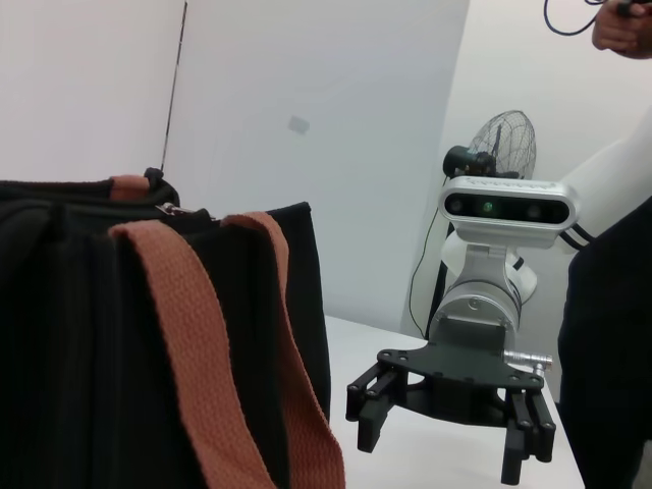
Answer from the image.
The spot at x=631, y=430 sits 1.063 m from the camera.
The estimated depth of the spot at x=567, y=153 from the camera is 2.466 m.
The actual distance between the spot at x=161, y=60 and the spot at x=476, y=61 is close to 1.832 m.
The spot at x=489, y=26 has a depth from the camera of 2.423 m.
